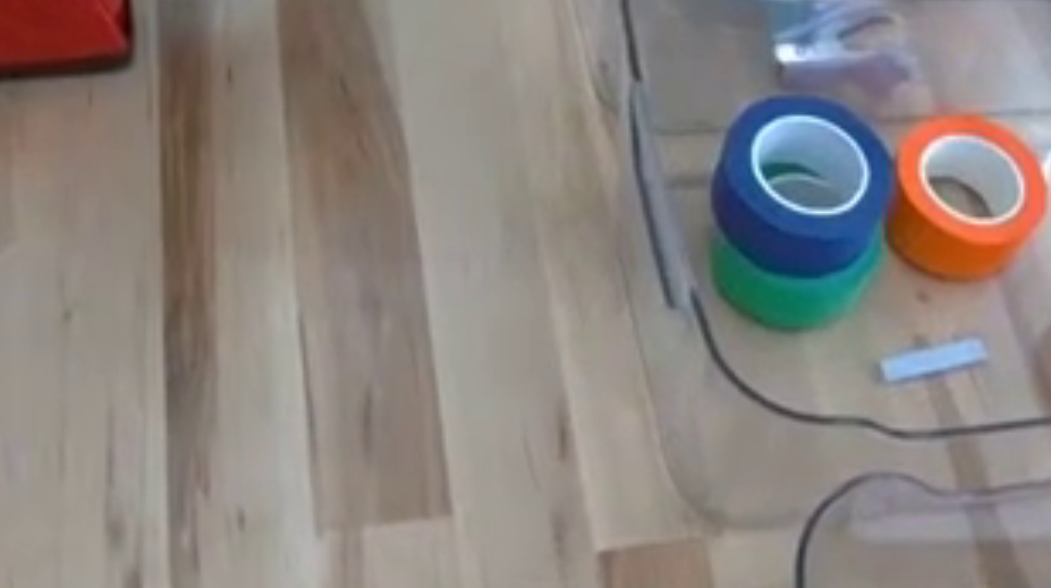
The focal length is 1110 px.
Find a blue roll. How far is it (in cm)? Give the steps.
Position in the image: (804, 181)
Edges: (718, 160), (883, 214)
Size in the image = sqrt((883 - 718)^2 + (214 - 160)^2) = 174 px
Real size: about 6.0 cm
Depth = focal length * real size / size in the image = 1110 * 6.0 / 174 = 38.3 cm
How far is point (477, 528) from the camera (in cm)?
36.5
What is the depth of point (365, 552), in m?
0.35
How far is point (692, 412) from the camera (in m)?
0.40
